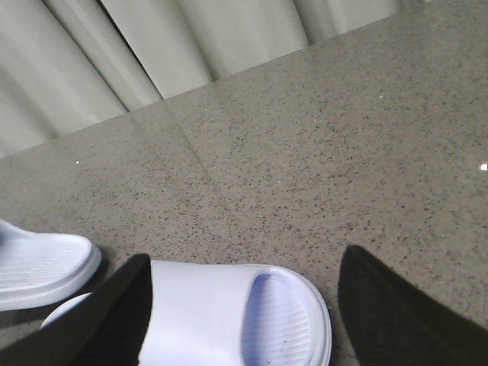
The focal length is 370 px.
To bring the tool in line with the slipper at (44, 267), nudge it left.
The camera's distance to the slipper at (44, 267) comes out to 36.1 cm.
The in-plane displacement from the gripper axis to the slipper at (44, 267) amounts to 19.2 cm left and 13.9 cm down.
